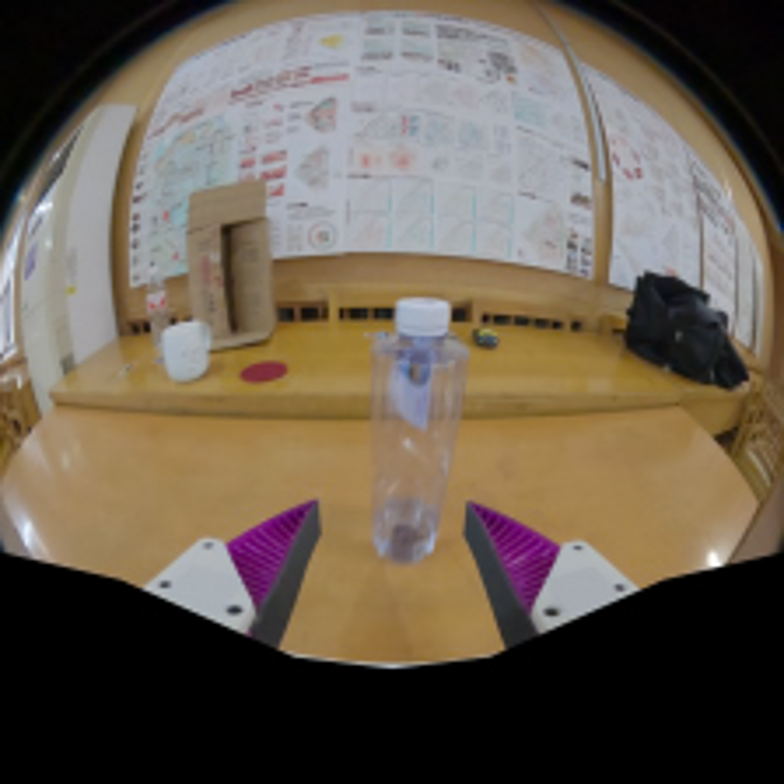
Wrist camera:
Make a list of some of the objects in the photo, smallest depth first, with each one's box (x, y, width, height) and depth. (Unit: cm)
- clear plastic bottle: [371, 298, 98, 266]; 17.8 cm
- white mug: [161, 322, 49, 60]; 44.4 cm
- red round coaster: [242, 360, 45, 22]; 52.8 cm
- cardboard box: [189, 182, 87, 168]; 59.4 cm
- clear plastic bottle: [147, 262, 21, 95]; 60.2 cm
- small black object: [472, 329, 28, 17]; 66.6 cm
- wooden chair: [329, 287, 140, 35]; 84.7 cm
- wooden chair: [472, 298, 120, 34]; 89.2 cm

